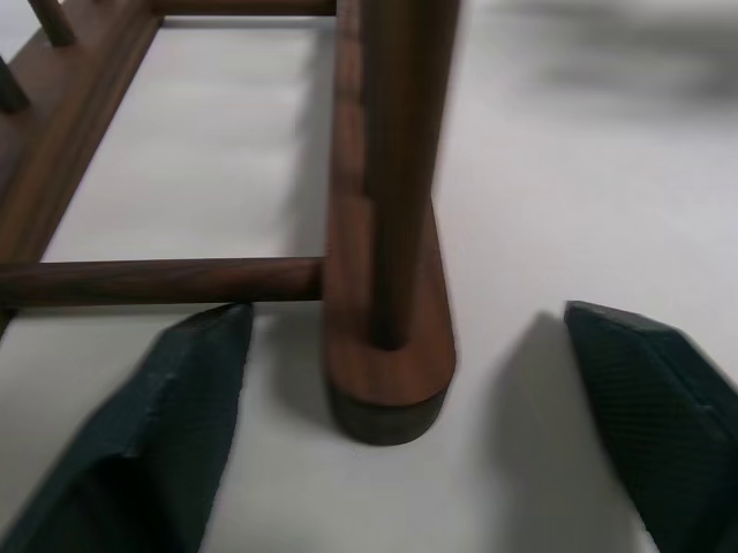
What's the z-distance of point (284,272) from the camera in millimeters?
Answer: 95 millimeters from the camera.
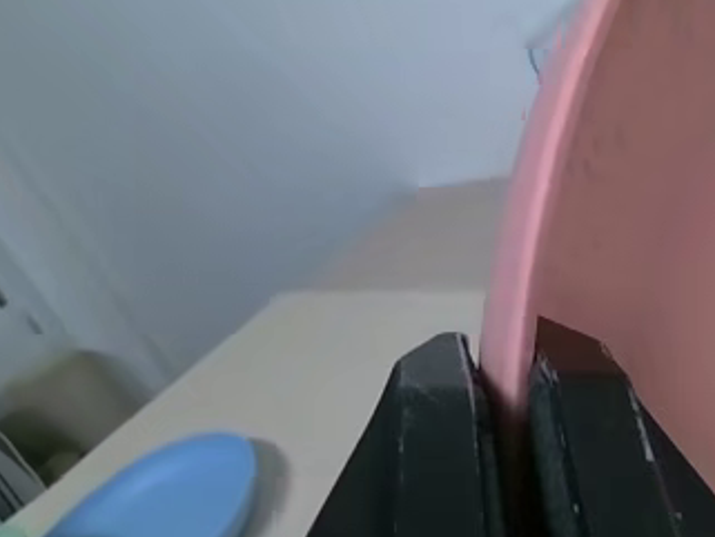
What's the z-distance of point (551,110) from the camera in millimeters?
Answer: 83 millimeters from the camera.
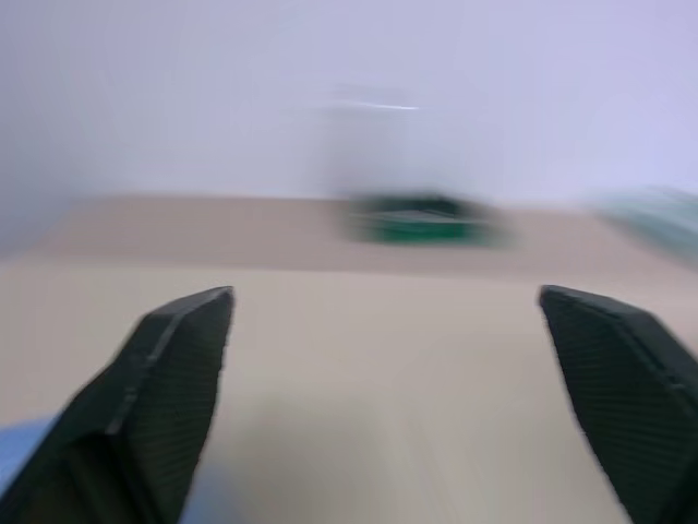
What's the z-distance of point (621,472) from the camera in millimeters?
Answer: 71 millimeters from the camera.
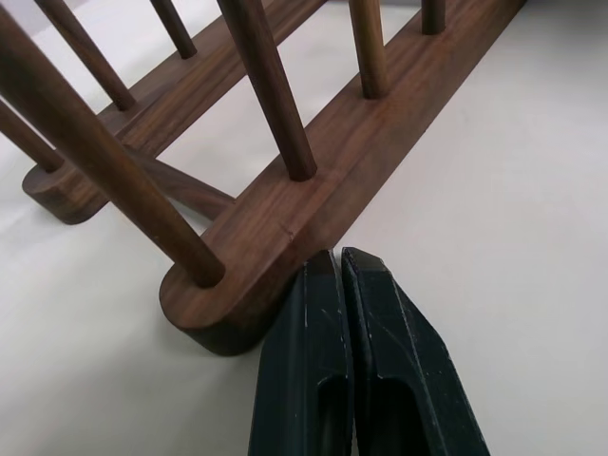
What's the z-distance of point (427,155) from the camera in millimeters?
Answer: 118 millimeters from the camera.
